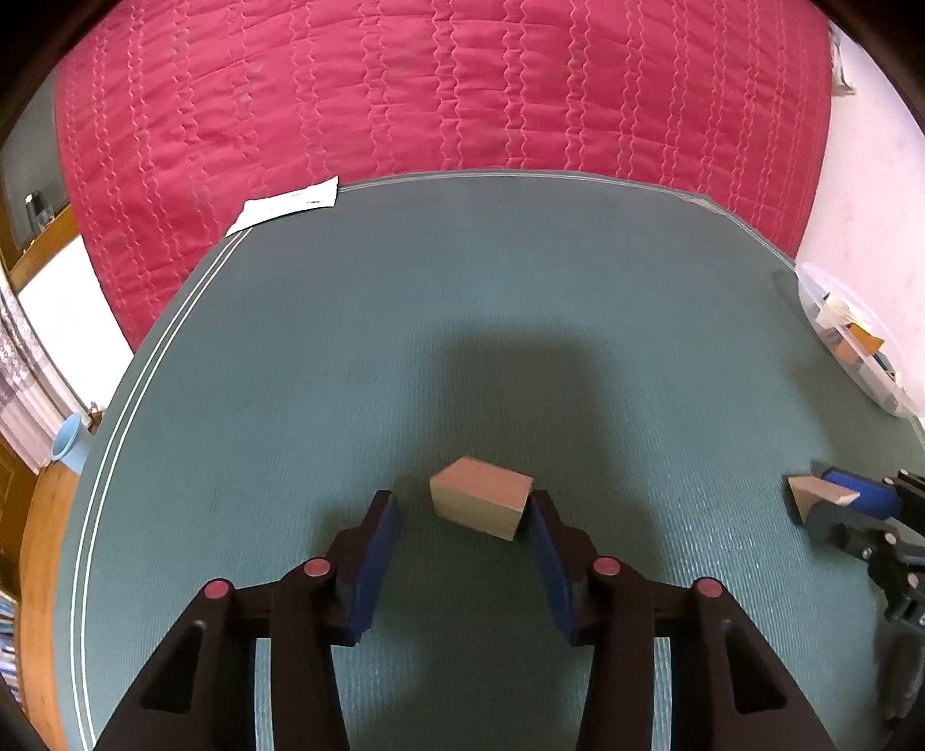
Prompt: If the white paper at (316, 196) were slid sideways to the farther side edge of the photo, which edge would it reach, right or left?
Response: right

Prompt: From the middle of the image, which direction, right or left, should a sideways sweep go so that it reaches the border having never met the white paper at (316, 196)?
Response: right

